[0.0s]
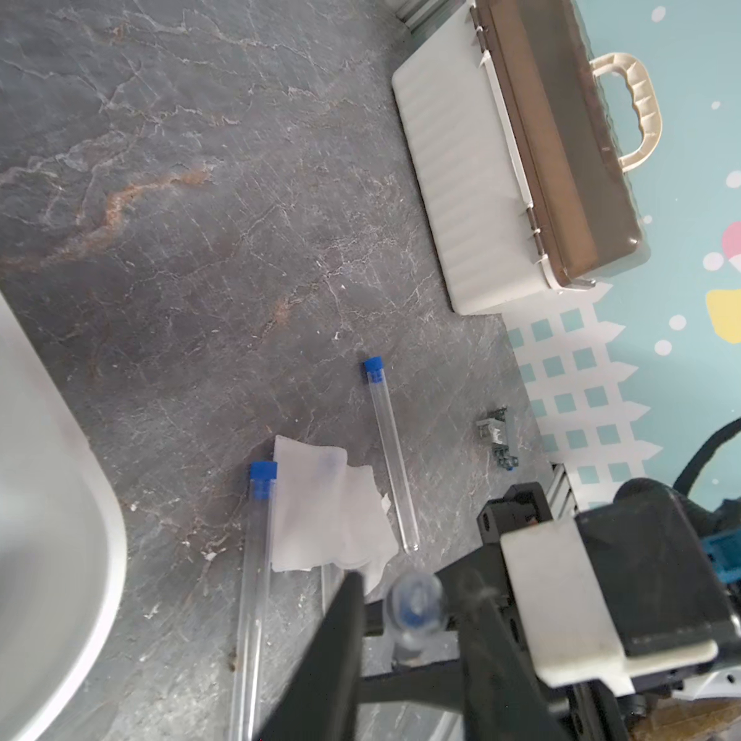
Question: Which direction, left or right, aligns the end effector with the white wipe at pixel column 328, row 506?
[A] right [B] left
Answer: B

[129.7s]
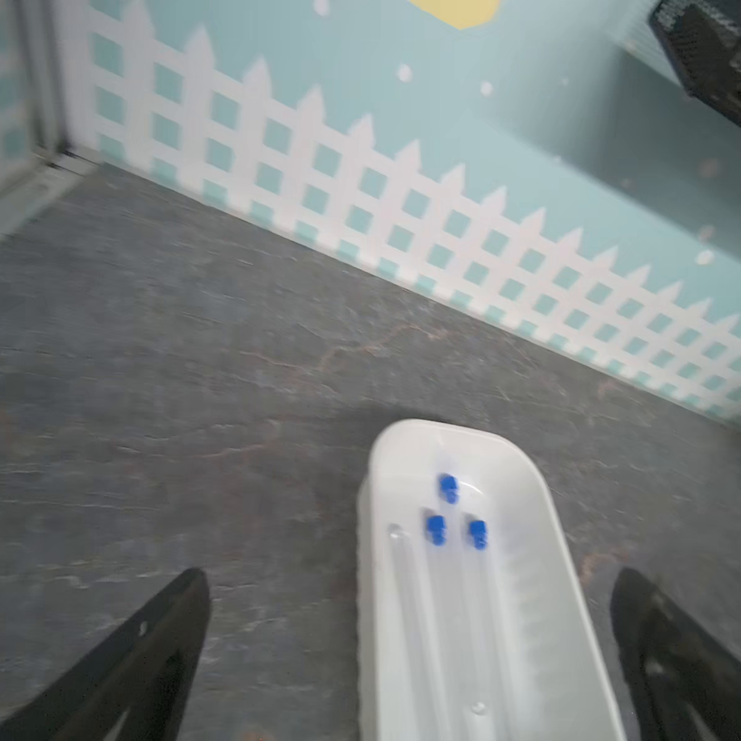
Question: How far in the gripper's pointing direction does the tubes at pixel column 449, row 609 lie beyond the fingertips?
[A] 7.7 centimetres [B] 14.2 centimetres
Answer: B

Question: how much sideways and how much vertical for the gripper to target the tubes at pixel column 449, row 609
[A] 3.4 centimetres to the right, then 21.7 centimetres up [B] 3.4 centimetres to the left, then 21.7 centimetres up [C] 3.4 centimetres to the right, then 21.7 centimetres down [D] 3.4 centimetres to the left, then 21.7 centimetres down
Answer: C

